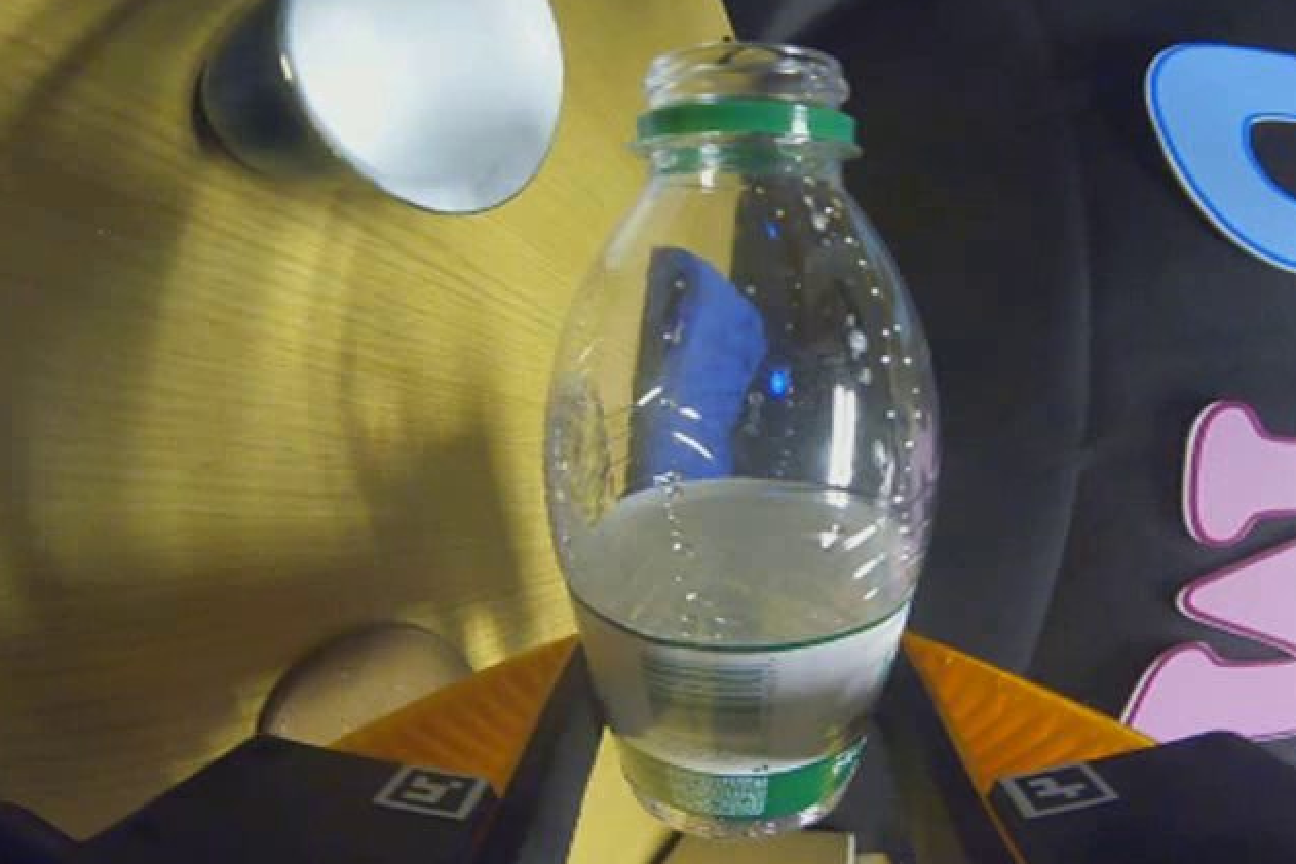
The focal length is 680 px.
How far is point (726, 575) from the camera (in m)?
0.10
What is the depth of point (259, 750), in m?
0.07
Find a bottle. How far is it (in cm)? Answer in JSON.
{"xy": [740, 415], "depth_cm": 9.1}
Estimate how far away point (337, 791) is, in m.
0.07
